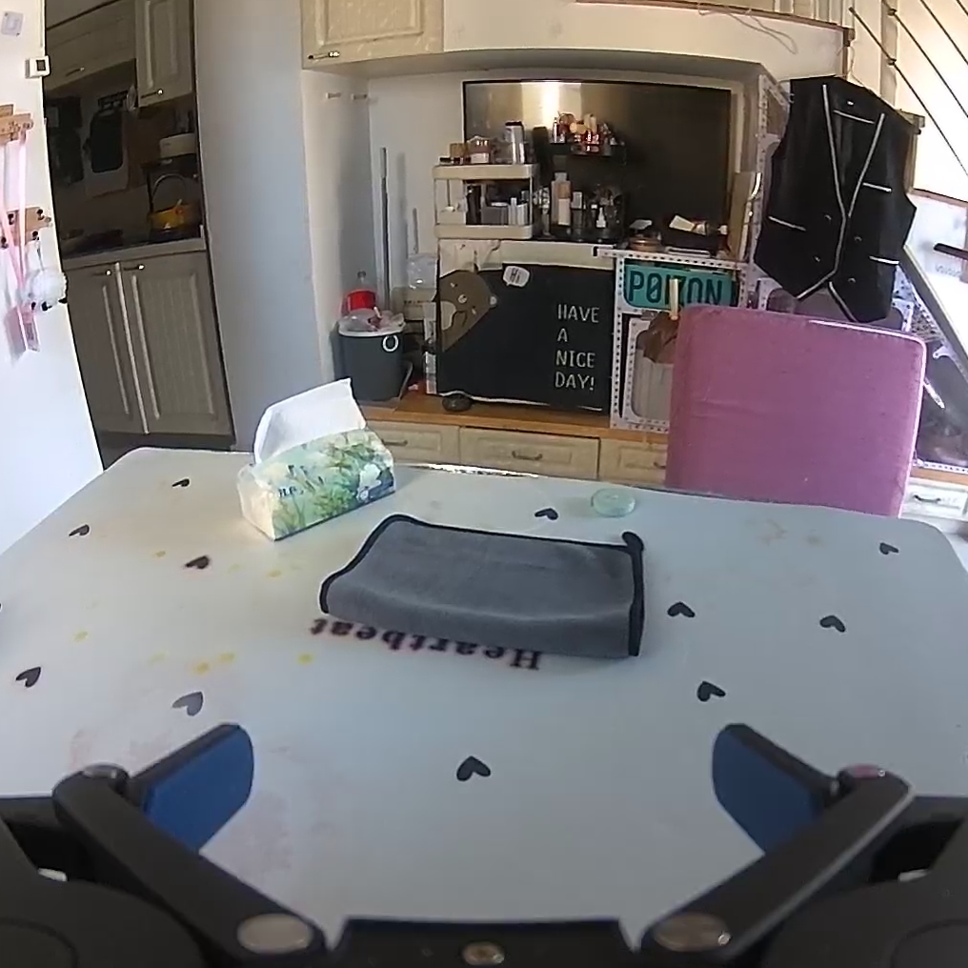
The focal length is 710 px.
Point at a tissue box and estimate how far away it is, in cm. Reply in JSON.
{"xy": [317, 481], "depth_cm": 79.9}
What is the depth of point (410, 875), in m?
0.437
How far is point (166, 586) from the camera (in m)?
0.718
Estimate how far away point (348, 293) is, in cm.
251.0
